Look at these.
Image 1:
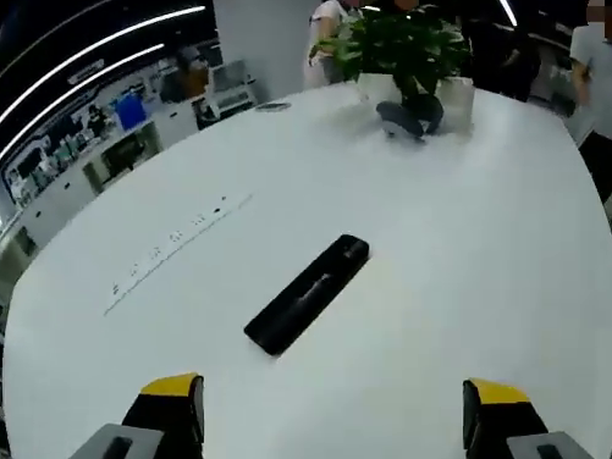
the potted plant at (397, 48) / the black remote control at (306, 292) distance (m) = 0.536
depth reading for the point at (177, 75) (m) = 2.192
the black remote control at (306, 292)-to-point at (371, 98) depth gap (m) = 0.354
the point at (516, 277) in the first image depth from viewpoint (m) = 0.212
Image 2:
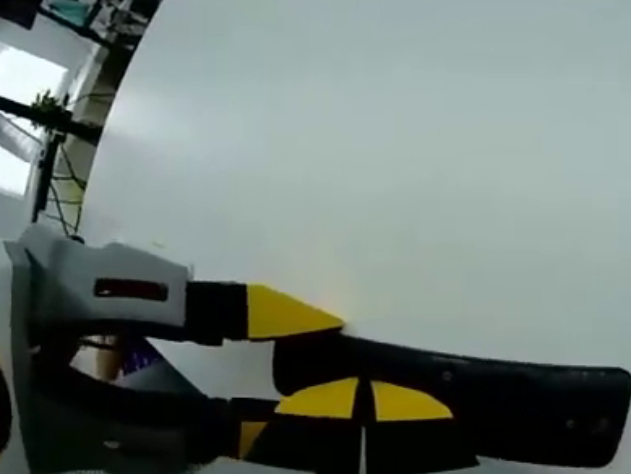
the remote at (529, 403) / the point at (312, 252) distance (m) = 0.121
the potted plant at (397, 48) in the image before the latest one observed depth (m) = 0.438
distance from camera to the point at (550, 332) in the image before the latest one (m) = 0.154
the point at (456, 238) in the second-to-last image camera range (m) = 0.272
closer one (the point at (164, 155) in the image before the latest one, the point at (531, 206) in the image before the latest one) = point at (531, 206) in the image before the latest one
